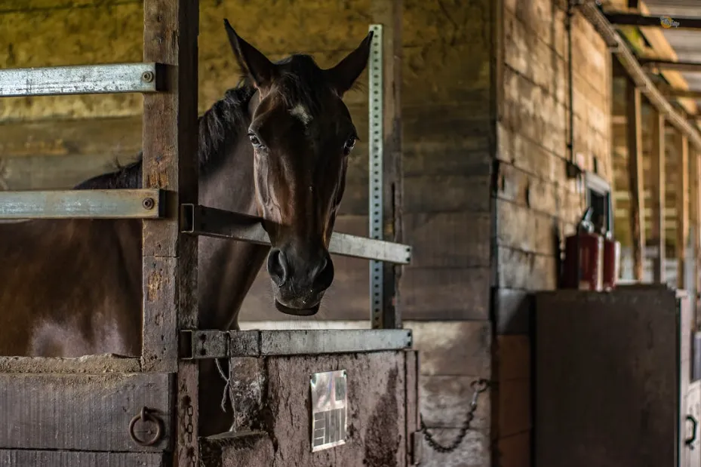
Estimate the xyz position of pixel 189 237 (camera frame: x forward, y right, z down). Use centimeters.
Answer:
(395, -36, 1)

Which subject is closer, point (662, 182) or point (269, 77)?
point (269, 77)

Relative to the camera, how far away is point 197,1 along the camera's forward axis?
13.5 feet

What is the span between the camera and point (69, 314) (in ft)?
16.9

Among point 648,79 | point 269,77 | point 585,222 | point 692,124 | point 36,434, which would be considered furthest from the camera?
point 692,124

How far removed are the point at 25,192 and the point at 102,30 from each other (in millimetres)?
6630

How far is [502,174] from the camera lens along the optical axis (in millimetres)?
9973

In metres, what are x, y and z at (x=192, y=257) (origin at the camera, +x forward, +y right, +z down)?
(3.97, -0.35, 0.05)

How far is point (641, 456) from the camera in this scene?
980 centimetres

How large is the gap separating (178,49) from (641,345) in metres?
6.38

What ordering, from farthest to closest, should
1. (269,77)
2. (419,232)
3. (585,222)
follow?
(585,222), (419,232), (269,77)

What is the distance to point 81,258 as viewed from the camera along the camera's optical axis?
5.38 meters

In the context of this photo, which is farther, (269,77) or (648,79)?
(648,79)

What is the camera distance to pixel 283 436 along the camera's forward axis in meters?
4.66

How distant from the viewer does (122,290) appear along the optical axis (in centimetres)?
519

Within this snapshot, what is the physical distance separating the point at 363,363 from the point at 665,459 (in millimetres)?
4411

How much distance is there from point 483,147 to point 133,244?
4683mm

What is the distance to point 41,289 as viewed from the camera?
5327 millimetres

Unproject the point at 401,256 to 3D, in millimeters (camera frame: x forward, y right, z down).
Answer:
(6576, 191, 84)

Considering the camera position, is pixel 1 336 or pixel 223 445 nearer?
pixel 223 445

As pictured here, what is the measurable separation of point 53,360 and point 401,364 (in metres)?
2.50

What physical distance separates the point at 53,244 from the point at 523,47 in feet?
19.1

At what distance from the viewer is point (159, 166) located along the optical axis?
12.9ft
